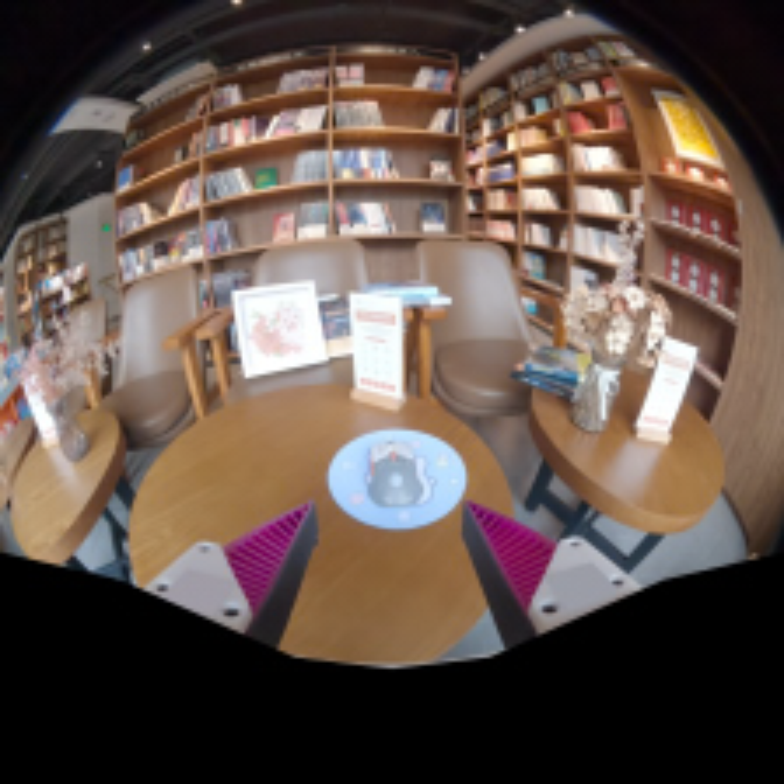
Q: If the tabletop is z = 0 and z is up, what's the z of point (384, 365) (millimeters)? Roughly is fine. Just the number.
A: 81
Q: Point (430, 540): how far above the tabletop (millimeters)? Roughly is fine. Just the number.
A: 0
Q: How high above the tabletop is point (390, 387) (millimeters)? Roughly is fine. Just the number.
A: 39
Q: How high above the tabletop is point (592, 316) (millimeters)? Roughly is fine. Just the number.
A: 225
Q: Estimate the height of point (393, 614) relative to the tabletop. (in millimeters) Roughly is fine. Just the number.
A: 0
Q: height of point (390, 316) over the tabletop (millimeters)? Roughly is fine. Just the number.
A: 178
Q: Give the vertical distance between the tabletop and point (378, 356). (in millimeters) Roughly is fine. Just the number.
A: 98
